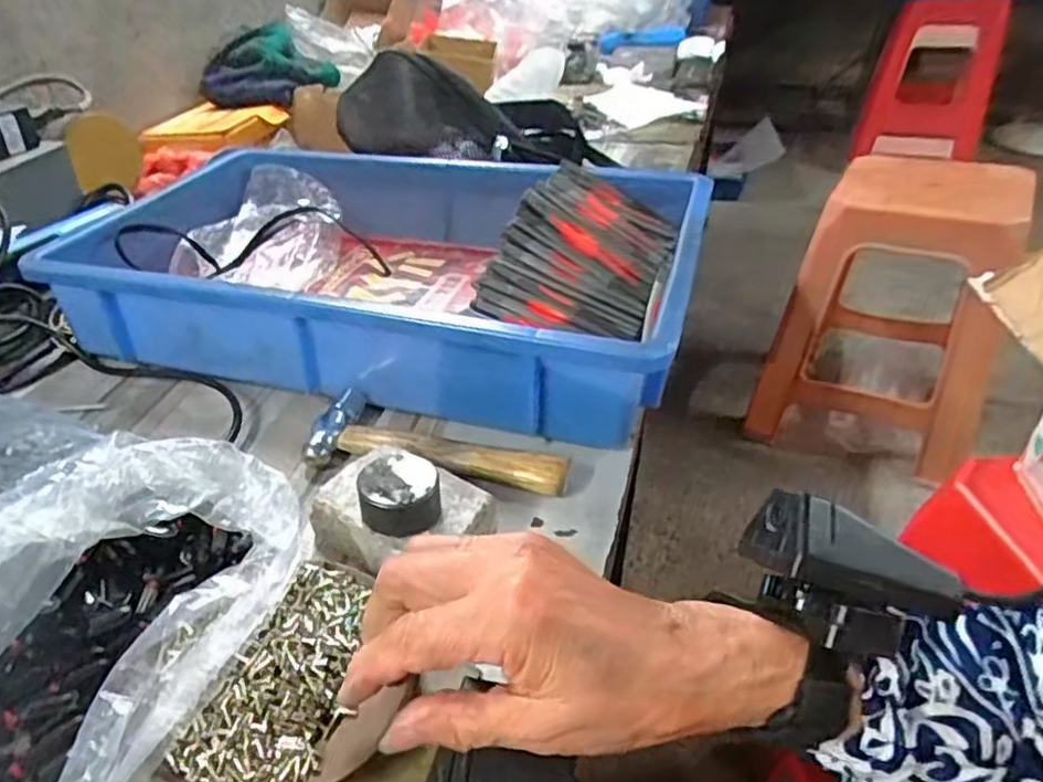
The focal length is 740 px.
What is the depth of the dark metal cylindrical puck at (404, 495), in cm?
35.1
